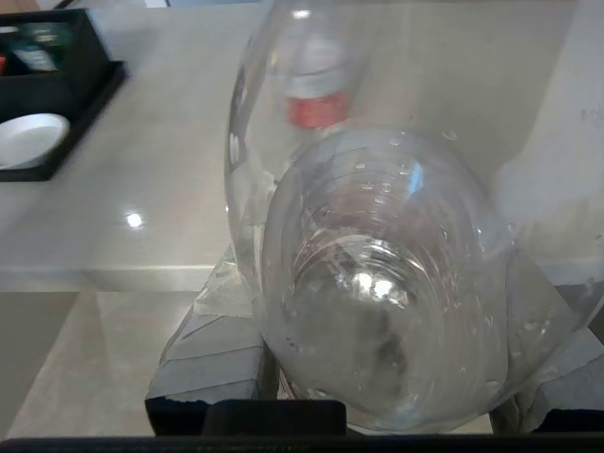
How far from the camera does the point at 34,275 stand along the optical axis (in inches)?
15.04

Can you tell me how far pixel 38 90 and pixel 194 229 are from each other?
0.291 metres

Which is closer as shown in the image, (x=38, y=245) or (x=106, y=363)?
(x=38, y=245)

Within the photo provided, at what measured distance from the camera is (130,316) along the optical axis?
4.360ft

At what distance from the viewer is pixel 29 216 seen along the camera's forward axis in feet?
1.402

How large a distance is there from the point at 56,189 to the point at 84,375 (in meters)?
0.979

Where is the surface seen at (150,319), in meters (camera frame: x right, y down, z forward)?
(-0.471, 0.294, 1.307)

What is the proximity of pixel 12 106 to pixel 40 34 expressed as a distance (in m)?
0.095

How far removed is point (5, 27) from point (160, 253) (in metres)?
0.400

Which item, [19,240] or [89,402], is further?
[89,402]

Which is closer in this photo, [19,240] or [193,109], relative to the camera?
[19,240]

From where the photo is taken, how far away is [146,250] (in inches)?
15.02

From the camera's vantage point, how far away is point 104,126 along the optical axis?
0.527 meters

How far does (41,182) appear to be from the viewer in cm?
46.3

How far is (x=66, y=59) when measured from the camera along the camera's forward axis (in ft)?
1.644

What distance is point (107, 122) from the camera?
533 mm

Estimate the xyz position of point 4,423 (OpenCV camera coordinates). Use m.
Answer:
(-0.787, 0.522, 1.134)
